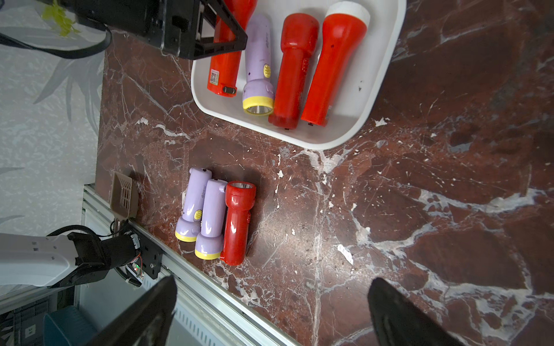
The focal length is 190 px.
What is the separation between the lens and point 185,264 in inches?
15.92

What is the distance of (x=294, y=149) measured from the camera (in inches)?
11.11

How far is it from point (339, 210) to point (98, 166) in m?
0.680

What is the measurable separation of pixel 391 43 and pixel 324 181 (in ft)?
0.502

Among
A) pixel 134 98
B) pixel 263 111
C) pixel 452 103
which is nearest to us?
pixel 452 103

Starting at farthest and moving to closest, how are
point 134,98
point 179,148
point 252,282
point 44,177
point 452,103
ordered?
point 44,177 > point 134,98 > point 179,148 > point 252,282 > point 452,103

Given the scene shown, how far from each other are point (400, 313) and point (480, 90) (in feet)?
0.759

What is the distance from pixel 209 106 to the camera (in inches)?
10.93

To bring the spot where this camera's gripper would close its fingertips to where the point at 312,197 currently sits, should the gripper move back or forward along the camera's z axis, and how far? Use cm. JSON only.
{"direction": "forward", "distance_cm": 17.7}

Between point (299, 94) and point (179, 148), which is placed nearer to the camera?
point (299, 94)

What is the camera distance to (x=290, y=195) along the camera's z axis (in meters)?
0.288

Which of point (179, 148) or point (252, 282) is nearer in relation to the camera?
point (252, 282)

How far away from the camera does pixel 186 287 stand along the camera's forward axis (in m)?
0.407

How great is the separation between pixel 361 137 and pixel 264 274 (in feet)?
0.790

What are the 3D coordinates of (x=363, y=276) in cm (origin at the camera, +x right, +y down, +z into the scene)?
(11.8, 12.0, 24.5)

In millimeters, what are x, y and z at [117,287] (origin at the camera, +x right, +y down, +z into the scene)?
(-421, 295, 539)

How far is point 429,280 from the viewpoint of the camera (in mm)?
214

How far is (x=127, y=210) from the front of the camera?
46.7 cm

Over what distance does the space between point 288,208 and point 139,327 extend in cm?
23.2

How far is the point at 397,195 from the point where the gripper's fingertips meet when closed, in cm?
19.7

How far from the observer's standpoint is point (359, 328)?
0.818ft

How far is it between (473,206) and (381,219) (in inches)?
3.24

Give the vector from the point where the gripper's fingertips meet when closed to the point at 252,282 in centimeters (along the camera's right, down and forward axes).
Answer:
(-3.0, 11.9, 23.0)

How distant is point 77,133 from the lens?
22.74 inches

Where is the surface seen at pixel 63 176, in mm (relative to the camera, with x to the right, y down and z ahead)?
(-612, 9, 577)

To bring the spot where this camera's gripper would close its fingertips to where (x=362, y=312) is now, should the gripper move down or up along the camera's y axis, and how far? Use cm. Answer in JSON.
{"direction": "down", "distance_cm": 11.3}

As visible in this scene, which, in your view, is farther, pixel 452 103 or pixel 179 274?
pixel 179 274
